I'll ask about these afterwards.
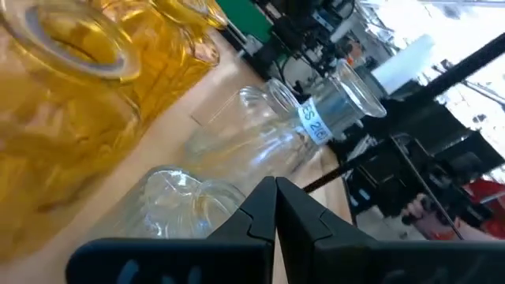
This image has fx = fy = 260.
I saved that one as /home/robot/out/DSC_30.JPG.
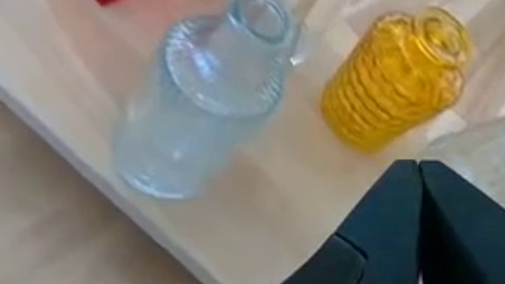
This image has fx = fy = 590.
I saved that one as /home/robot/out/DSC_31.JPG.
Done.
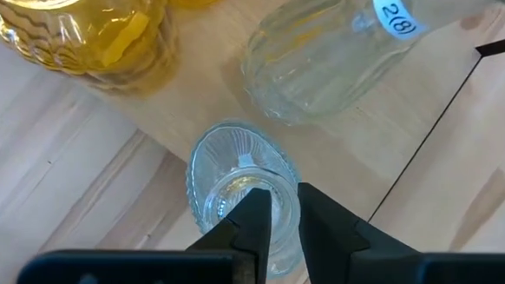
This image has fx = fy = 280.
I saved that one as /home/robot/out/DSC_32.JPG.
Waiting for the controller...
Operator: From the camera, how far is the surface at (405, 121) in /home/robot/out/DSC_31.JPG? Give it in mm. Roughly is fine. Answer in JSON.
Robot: {"result_mm": 365}
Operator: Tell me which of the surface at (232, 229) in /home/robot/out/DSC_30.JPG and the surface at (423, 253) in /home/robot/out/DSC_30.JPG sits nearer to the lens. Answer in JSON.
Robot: {"result": "surface at (423, 253) in /home/robot/out/DSC_30.JPG"}
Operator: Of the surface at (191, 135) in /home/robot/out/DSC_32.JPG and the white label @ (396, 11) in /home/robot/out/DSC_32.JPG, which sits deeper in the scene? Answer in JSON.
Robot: {"result": "surface at (191, 135) in /home/robot/out/DSC_32.JPG"}
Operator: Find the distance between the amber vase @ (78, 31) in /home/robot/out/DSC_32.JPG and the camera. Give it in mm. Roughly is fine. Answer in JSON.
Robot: {"result_mm": 93}
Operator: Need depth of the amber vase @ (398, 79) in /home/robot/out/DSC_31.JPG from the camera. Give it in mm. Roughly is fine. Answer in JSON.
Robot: {"result_mm": 344}
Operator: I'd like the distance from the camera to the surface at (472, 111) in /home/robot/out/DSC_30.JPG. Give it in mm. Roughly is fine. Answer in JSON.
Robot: {"result_mm": 3823}
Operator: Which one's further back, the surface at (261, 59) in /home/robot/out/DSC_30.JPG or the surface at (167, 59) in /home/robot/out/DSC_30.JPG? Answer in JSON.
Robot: {"result": "surface at (261, 59) in /home/robot/out/DSC_30.JPG"}
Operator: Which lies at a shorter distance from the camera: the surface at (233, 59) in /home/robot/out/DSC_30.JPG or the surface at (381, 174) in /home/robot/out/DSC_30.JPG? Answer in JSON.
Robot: {"result": "surface at (233, 59) in /home/robot/out/DSC_30.JPG"}
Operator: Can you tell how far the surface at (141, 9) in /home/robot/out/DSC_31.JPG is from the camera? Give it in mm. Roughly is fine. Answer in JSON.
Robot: {"result_mm": 384}
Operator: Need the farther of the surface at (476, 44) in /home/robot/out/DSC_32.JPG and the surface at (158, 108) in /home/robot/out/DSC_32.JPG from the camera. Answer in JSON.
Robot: {"result": "surface at (476, 44) in /home/robot/out/DSC_32.JPG"}
